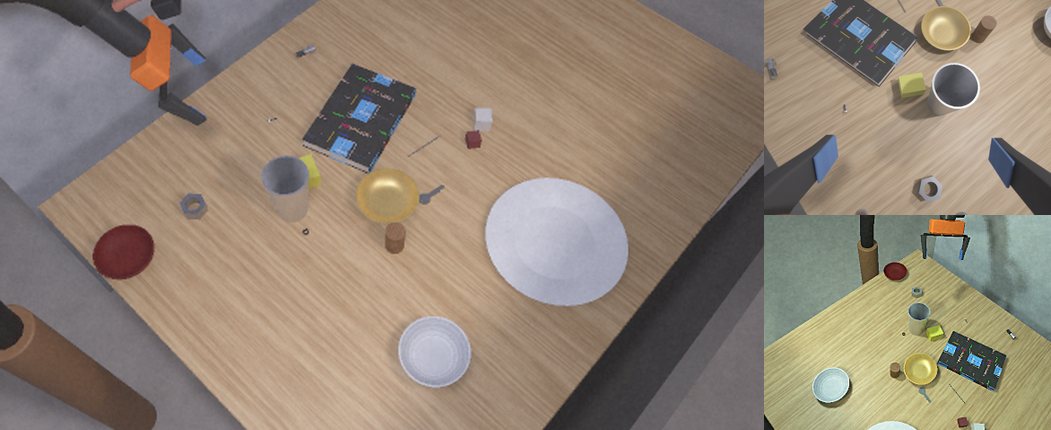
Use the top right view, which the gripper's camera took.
Along the camera's viewing axis, the point at x=864, y=90 is 394 millimetres out.
Looking through the camera, the point at x=990, y=65 is about 426 millimetres away.
The camera is separated from the point at x=880, y=127 by 379 millimetres.
